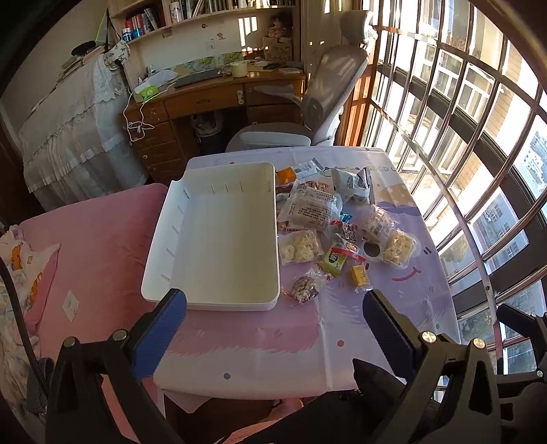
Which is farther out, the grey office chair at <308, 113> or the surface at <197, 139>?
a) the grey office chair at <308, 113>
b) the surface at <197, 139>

b

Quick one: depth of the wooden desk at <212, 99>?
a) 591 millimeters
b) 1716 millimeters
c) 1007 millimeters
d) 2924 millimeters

c

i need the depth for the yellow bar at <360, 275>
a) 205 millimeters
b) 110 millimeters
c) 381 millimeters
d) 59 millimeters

c

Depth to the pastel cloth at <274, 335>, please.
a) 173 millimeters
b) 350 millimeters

b

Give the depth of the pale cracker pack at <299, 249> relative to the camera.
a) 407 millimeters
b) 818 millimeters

a

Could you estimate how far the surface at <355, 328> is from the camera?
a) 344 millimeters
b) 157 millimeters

a

